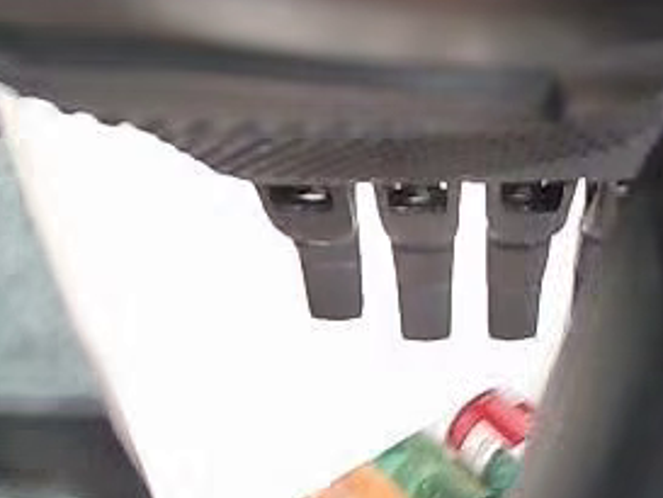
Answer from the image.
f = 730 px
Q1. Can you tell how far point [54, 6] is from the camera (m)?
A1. approximately 0.063 m

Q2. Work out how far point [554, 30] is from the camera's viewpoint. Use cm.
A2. approximately 5.4 cm

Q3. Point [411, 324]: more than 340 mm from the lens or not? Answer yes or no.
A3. no

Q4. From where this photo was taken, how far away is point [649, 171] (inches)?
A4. approximately 2.3 in

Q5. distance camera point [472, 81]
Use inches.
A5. approximately 2.4 in

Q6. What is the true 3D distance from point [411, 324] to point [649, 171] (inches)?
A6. approximately 5.5 in

